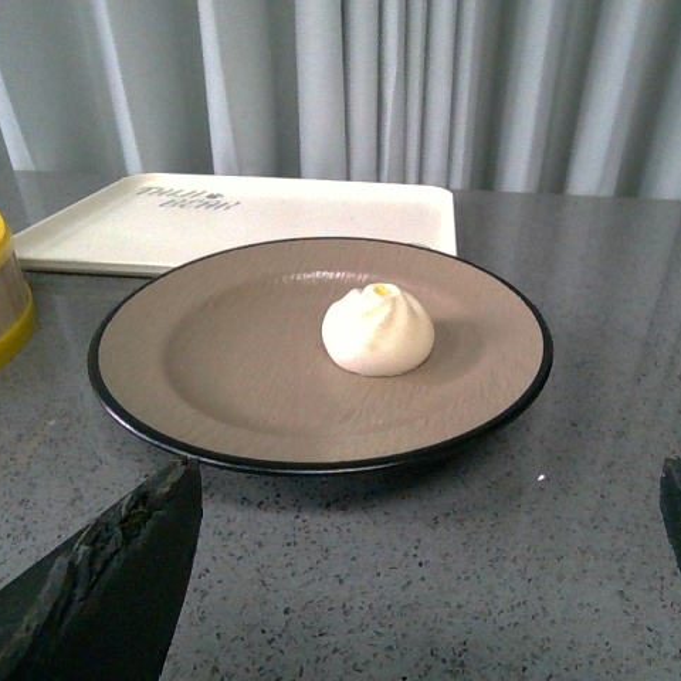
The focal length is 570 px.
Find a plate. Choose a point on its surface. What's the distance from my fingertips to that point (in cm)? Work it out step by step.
Where the fingertips would meet: pixel (418, 474), depth ≈ 10.0 cm
Plate: pixel (216, 383), depth ≈ 28.0 cm
Ahead = object depth − fingertip depth = 28.0 − 10.0 = 18.0 cm
Right of the fingertips ≈ -8.6 cm
Down from the fingertips ≈ -0.5 cm
Distance = √(ahead² + right² + down²) = √(18.0² + (-8.6)² + (-0.5)²) = 20.0 cm
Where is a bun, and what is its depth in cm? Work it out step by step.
Location: (378, 328)
Opposite edges: (329, 356), (424, 308)
Apparent size = √((424 − 329)² + (356 − 308)²) = 106 px
Physical size ≈ 5.4 cm
Distance from the camera = focal length × physical size / apparent size = 570 × 5.4 / 106 = 29.0 cm
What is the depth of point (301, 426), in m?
0.249
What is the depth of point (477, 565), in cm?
21.8
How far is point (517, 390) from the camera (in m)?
0.238
